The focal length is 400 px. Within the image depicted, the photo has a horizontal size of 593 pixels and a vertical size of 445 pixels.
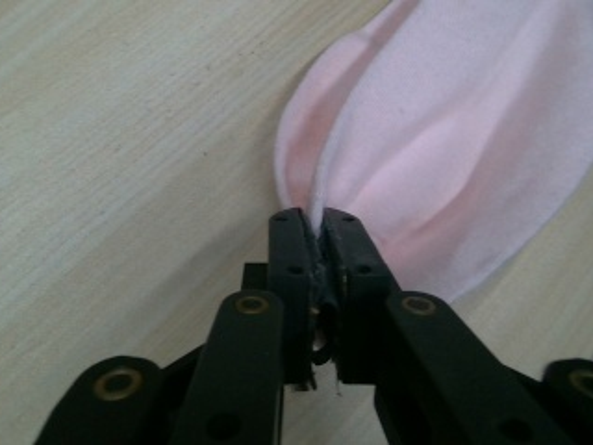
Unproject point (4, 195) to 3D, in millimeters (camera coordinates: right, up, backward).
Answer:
(-82, 8, -108)

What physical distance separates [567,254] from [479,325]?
44mm

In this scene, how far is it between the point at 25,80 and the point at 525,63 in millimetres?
156

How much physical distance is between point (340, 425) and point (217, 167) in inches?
3.29

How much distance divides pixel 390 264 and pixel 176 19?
10.3cm

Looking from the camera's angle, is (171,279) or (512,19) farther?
(512,19)

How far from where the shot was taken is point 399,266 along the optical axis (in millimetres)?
107

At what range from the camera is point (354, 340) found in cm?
7.9

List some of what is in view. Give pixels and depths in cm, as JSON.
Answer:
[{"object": "pink sock", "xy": [460, 121], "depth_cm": 12.3}]

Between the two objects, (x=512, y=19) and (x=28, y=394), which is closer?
(x=28, y=394)

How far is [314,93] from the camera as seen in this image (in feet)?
0.374

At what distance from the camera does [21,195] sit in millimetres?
109

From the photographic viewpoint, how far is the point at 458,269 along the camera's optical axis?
0.108m

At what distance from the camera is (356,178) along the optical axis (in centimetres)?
10.9

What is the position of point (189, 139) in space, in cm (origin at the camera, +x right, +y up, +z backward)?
(-3.3, 2.5, -12.2)

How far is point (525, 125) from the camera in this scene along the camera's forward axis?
124 millimetres

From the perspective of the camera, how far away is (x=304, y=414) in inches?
4.48
